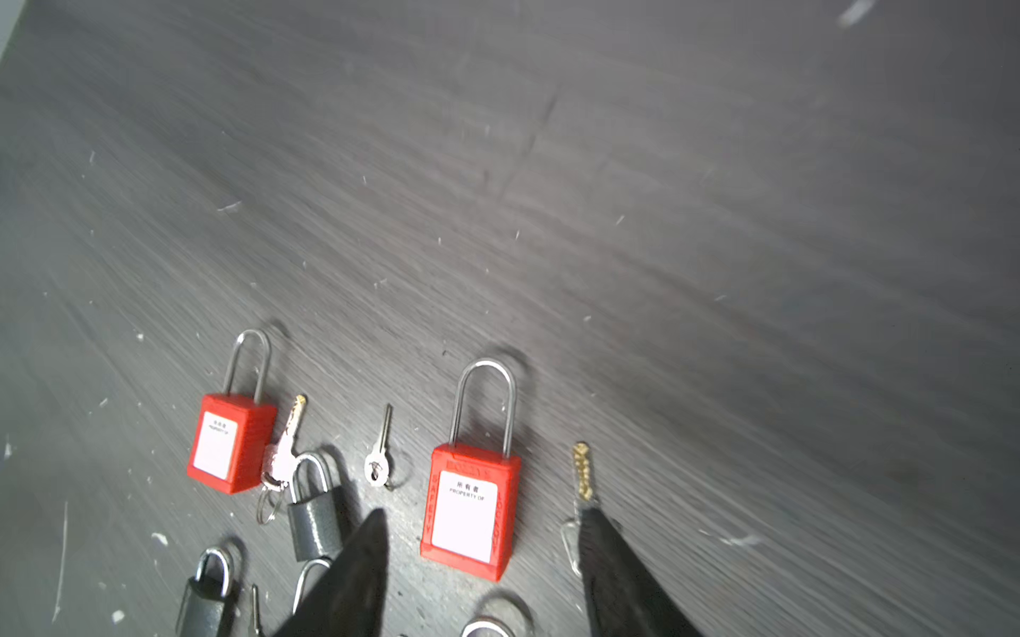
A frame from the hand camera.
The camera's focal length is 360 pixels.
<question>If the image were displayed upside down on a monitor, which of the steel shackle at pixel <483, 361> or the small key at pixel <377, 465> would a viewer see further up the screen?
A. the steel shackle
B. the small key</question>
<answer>B. the small key</answer>
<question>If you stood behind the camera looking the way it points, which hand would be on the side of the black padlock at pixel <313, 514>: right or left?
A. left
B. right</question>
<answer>A. left</answer>
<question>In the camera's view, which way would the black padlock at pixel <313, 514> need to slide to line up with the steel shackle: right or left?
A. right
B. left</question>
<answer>A. right</answer>
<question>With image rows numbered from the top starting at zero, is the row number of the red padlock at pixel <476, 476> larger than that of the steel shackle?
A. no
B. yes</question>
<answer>B. yes</answer>
